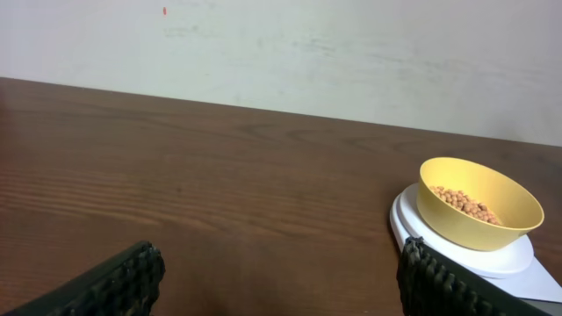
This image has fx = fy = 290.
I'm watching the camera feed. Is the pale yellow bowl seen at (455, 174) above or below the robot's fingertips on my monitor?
The pale yellow bowl seen at (455, 174) appears above the robot's fingertips in the 2D image.
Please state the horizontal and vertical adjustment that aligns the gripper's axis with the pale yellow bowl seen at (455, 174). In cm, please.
You'd move 21.4 cm right and 10.0 cm down.
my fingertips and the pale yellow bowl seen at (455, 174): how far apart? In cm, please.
Around 33.6 cm to the pale yellow bowl.
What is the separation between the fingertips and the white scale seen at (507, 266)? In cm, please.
My estimate: 29.3 cm.
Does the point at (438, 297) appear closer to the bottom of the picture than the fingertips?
Yes.
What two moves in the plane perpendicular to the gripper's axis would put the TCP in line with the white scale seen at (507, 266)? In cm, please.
Move the gripper 22.0 cm right and 14.3 cm down.
